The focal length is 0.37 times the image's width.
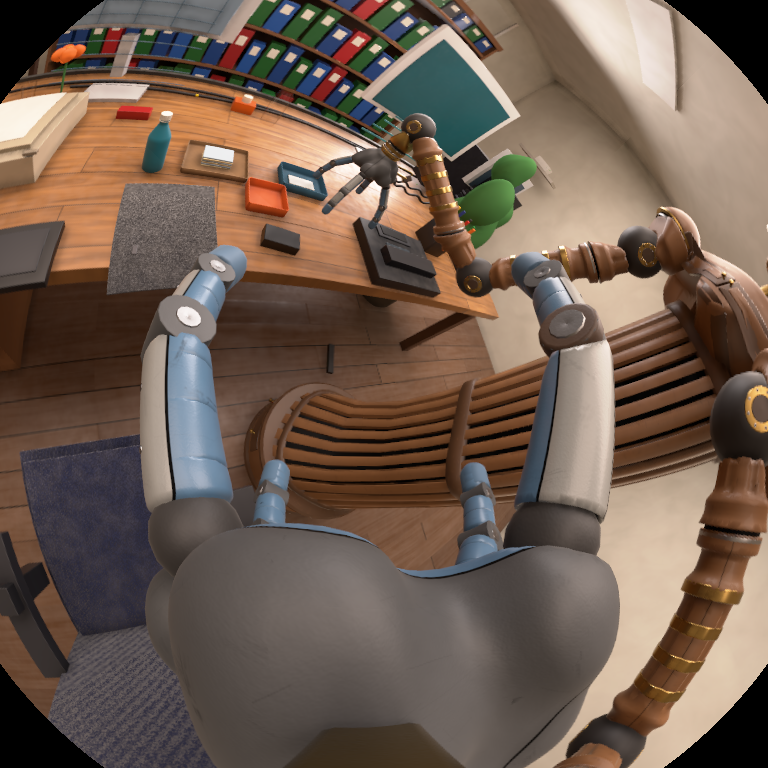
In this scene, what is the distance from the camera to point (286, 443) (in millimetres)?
1022

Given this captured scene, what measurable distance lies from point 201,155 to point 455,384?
2428mm

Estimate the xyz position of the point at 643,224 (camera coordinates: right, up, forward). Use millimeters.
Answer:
(2658, 1634, 1734)

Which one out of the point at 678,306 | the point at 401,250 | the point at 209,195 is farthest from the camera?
the point at 401,250

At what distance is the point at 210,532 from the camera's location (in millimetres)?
44

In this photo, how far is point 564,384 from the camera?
6.3 cm

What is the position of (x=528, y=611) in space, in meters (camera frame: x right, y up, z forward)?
(0.023, -0.036, 0.031)

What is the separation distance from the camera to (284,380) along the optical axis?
1.424m

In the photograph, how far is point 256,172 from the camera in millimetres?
698

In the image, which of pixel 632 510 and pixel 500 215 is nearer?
pixel 500 215

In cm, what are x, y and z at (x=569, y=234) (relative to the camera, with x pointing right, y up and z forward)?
(201.8, 162.6, 236.1)

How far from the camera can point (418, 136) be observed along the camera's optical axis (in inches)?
18.56

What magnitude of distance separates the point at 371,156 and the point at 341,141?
982 mm

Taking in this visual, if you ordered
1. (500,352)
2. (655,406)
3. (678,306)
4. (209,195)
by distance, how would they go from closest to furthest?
(655,406) < (678,306) < (209,195) < (500,352)

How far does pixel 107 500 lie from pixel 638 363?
1.137 m

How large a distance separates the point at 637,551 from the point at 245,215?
8.822 feet

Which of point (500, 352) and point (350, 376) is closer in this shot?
point (350, 376)

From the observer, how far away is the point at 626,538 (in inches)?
53.15

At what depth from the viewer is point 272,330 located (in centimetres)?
145.3

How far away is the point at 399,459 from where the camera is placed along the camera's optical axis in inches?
31.51

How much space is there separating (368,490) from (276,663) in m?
0.884

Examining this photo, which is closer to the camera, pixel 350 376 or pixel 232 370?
pixel 232 370

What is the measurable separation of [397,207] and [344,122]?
6.714ft
